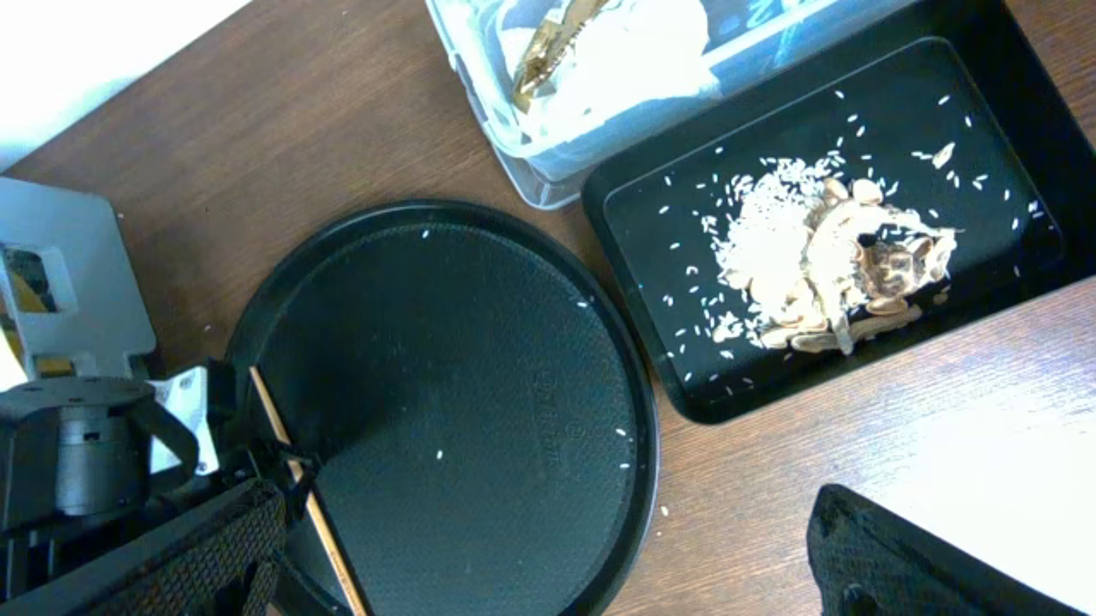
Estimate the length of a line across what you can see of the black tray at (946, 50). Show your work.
Real size ~ 19.7 cm
Edges: (791, 68), (909, 345)
Apparent size = sqrt((909 - 791)**2 + (345 - 68)**2) = 301 px
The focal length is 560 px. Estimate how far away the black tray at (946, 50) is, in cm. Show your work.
Distance = focal length * real size / apparent size = 560 * 19.7 / 301 = 36.7 cm
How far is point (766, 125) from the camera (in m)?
0.387
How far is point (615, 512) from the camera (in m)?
0.393
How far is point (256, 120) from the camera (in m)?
0.495
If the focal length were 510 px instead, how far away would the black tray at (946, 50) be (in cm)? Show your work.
Distance = focal length * real size / apparent size = 510 * 19.7 / 301 = 33.4 cm
